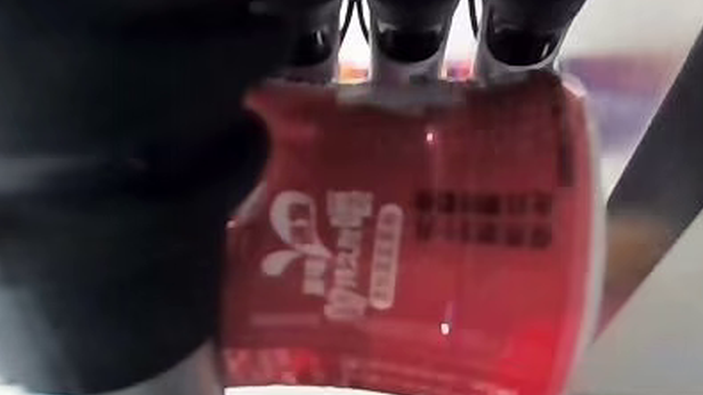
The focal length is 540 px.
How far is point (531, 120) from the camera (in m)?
0.09
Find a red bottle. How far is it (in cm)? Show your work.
Pixel: (417, 248)
Opposite edges: (402, 394), (429, 85)
Size in the image = √((429 - 402)² + (394 - 85)²) = 310 px
True size ≈ 5.5 cm
Depth = focal length × true size / size in the image = 540 × 5.5 / 310 = 9.6 cm
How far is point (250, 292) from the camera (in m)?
0.09
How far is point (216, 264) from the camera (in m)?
0.07
